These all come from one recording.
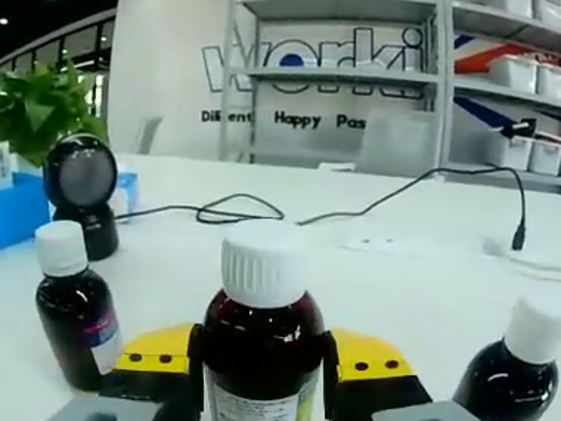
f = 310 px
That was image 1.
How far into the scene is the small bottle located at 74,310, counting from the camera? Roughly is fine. 13 cm from the camera.
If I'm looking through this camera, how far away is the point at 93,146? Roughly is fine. That's 29 cm.
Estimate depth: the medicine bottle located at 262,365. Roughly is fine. That's 9 cm.
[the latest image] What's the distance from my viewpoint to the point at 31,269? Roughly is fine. It's 26 cm away.
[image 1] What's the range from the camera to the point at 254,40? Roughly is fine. 245 cm or so.
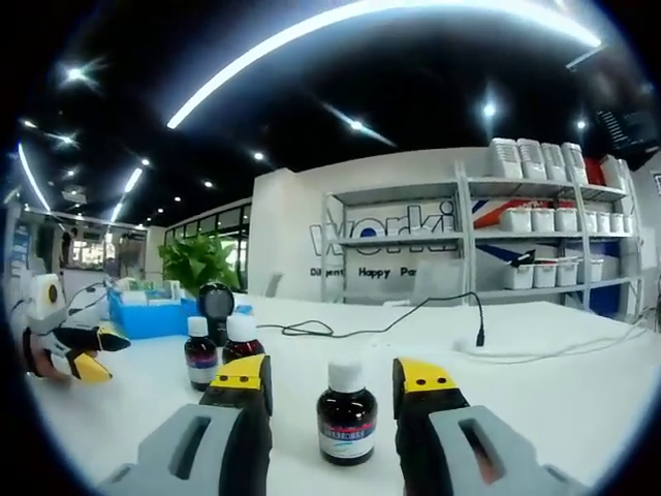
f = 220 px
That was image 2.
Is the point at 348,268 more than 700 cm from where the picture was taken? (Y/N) N.
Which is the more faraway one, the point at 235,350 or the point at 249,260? The farther one is the point at 249,260.
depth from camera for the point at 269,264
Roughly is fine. That's 321 cm.
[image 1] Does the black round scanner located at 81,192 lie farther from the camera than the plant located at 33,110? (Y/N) N.
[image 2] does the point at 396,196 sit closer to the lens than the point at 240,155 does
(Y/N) Y.
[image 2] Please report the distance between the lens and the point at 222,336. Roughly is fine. I'd say 40 cm.
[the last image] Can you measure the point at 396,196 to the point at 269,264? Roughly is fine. ~206 cm
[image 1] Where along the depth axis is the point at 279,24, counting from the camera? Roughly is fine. About 238 cm.
